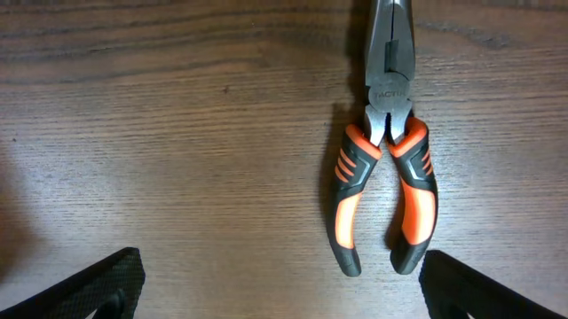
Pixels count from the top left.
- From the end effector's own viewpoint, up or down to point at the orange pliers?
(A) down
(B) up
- B
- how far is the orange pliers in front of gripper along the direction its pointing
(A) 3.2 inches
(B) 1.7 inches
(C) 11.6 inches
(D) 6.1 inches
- B
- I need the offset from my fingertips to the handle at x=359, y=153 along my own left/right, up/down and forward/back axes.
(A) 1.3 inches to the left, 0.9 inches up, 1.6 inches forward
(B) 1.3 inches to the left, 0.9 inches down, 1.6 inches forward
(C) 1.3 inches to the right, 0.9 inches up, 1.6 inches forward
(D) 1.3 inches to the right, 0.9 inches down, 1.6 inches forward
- C
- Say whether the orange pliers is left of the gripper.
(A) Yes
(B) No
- B
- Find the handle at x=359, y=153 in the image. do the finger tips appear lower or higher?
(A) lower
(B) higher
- A
